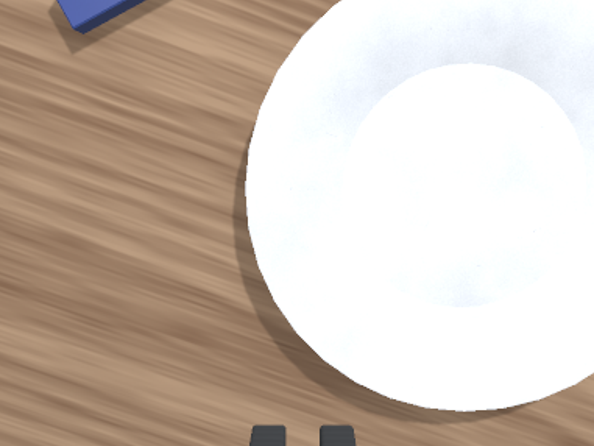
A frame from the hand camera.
**Question:** Depth of the plate located at (474, 181) from the viewer?
A: 8.0 cm
B: 14.1 cm
C: 4.5 cm
D: 24.8 cm
**Answer:** D

**Question:** The plate located at (474, 181) is how far from point (203, 105)?
A: 11.9 cm
B: 6.7 cm
**Answer:** A

**Question:** From this vantage point, how far off is point (306, 443)?
A: 27.1 cm
B: 14.8 cm
**Answer:** A

**Question:** So how far away from us is point (33, 53) in this picture?
A: 48.2 cm
B: 24.3 cm
C: 68.0 cm
D: 34.2 cm
**Answer:** B

**Question:** dist point (33, 53) to point (306, 443)?
A: 20.6 cm
B: 30.0 cm
**Answer:** A

**Question:** Work out how far point (184, 311) is from point (300, 130).
A: 9.4 cm
B: 25.4 cm
C: 15.5 cm
D: 5.8 cm
**Answer:** A

**Question:** Tell me the distance between the camera and point (300, 130).
A: 14.7 cm
B: 23.5 cm
**Answer:** B

